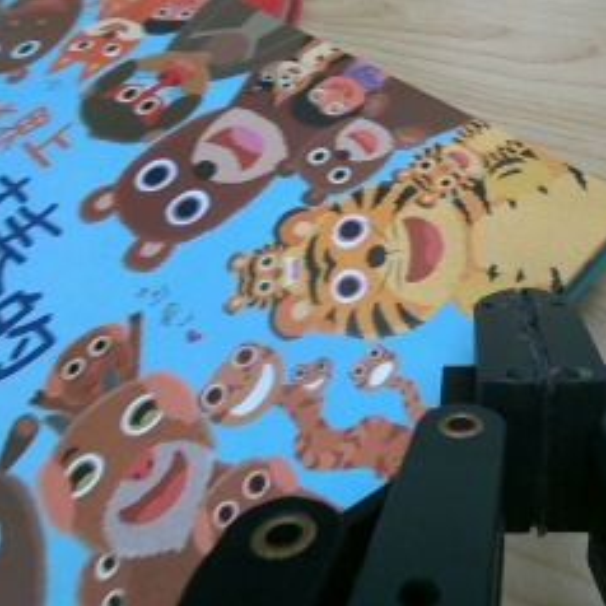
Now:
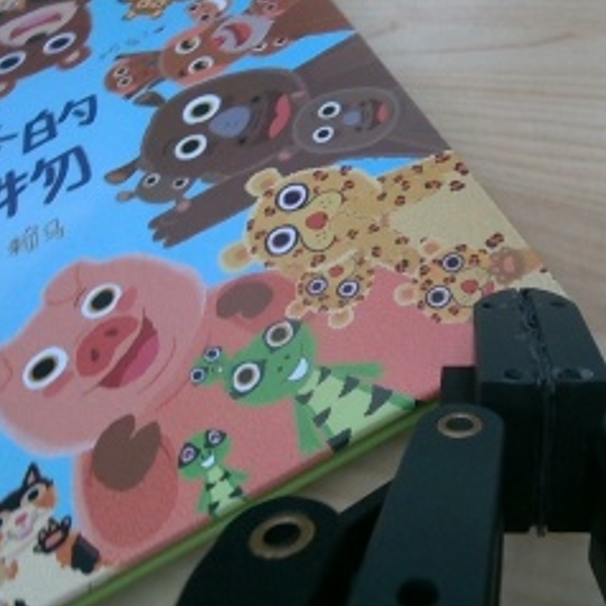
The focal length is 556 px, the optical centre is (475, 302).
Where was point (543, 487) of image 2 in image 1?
on the gripper
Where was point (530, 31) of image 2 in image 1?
out of view
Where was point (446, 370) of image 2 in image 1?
on the gripper
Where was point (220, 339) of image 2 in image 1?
hidden
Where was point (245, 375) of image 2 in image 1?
hidden
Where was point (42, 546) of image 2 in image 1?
out of view
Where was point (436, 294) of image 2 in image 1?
out of view
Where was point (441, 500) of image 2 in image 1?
on the gripper
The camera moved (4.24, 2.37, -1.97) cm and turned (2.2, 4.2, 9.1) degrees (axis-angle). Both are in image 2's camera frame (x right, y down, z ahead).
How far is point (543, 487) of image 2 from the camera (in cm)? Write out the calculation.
In image 1: it moves with the camera, so can't triangulate
Depth by eye ≈ 7.5 cm
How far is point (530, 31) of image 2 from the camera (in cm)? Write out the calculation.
In image 1: out of view, so can't triangulate
Depth by eye ≈ 19.2 cm
